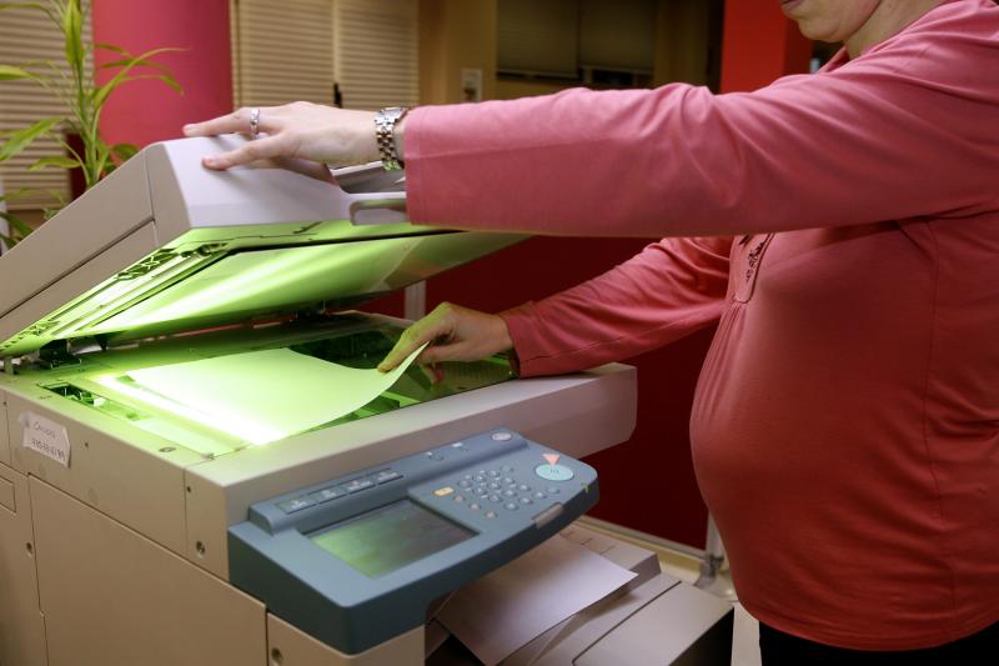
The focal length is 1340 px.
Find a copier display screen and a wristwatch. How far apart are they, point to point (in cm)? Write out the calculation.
Copier display screen: at (390, 537), depth ≈ 112.4 cm
Wristwatch: at (388, 136), depth ≈ 109.3 cm
Difference in the image plane ≈ 33.3 cm
Depth difference = 112.4 - 109.3 = 3.1 cm
Straight-line distance = sqrt(difference in the image plane^2 + depth difference^2) = sqrt(33.3^2 + 3.1^2) = 33.4 cm
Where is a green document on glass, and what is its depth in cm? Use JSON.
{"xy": [269, 390], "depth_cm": 130.7}
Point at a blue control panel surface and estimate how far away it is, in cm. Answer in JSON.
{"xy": [403, 534], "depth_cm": 113.0}
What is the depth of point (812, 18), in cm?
119.6
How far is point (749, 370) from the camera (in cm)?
123.5
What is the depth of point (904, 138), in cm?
105.2
